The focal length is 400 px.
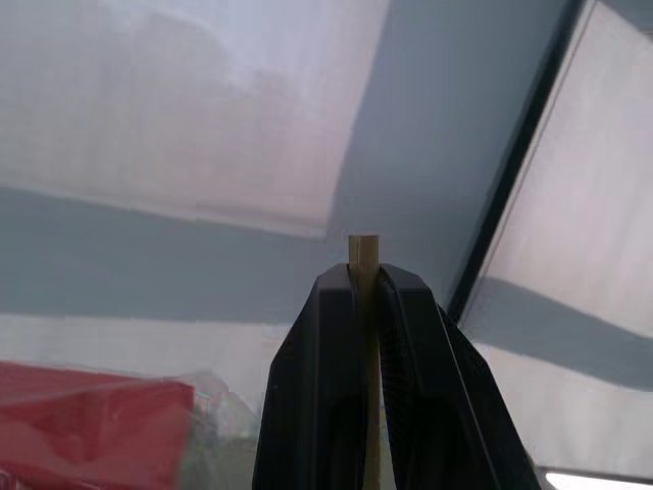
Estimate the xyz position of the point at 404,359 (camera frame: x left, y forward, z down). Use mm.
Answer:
(-13, 66, 19)

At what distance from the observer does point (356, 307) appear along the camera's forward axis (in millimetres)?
74

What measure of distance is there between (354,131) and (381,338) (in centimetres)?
55.6

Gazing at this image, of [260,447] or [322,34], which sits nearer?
[260,447]

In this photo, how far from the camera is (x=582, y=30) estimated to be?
2.140 ft

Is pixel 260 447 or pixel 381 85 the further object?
pixel 381 85

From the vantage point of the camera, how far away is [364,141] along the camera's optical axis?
618 millimetres

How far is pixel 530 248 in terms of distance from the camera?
2.593 ft

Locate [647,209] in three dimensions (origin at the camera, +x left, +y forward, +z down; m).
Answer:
(-0.648, 0.801, -0.074)

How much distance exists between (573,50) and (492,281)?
428 millimetres

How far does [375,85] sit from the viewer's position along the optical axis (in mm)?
587

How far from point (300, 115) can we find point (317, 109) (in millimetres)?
27

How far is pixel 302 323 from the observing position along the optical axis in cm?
7.4

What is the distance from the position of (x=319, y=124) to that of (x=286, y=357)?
0.558 meters

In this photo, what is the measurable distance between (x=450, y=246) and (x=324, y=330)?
0.747 metres

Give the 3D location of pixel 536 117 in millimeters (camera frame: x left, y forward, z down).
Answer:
(-375, 713, -230)

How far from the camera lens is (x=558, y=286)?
822 millimetres

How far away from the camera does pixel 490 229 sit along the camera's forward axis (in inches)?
30.78

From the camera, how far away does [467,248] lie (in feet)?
2.573

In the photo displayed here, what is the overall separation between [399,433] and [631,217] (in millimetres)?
951
